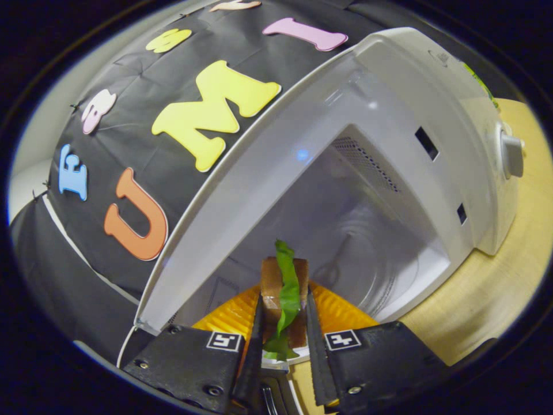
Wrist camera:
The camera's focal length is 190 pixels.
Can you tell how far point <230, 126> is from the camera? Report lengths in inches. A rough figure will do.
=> It's roughly 18 inches from the lens.
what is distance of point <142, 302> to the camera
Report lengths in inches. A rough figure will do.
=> I'd estimate 4 inches.
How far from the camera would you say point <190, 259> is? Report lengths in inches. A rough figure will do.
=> It's roughly 3 inches from the lens.
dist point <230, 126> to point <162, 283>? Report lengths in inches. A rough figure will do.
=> It's about 19 inches.
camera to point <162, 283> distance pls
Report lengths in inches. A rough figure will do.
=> Depth: 3 inches.
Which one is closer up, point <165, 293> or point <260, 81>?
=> Point <165, 293> is nearer the lens.
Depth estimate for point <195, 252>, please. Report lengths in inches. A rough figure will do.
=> Close to 3 inches.
